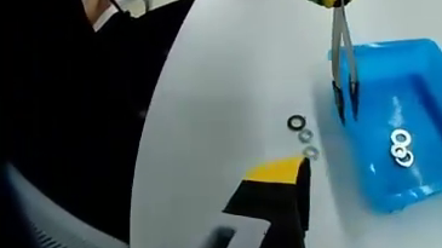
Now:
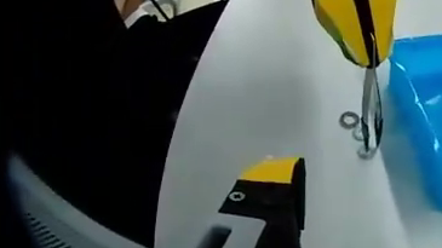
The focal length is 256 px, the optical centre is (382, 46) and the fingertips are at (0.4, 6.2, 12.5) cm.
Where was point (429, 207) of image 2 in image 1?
[368, 212]
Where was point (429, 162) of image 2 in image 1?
[368, 166]
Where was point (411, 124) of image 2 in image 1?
[354, 128]
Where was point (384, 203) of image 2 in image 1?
[326, 207]
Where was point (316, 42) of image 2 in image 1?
[272, 43]
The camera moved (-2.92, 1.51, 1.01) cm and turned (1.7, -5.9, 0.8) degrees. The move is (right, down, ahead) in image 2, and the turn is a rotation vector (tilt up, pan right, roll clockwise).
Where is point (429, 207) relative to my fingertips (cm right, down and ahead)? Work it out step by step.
In image 1: (368, 212)
Lens distortion: too large to triangulate
Estimated depth: about 17.0 cm
Right of the camera: about 3.7 cm
Down from the camera: about 12.6 cm
Offset = (right, down, depth) - fingertips = (3.7, 12.6, 17.0) - (0.4, 6.2, 12.5) = (3.3, 6.4, 4.5) cm
Between the fingers? no
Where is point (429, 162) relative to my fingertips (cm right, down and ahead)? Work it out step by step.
In image 1: (368, 166)
Lens distortion: too large to triangulate
Estimated depth: about 17.6 cm
Right of the camera: about 3.5 cm
Down from the camera: about 8.7 cm
Offset = (right, down, depth) - fingertips = (3.5, 8.7, 17.6) - (0.4, 6.2, 12.5) = (3.1, 2.5, 5.1) cm
Between the fingers? no
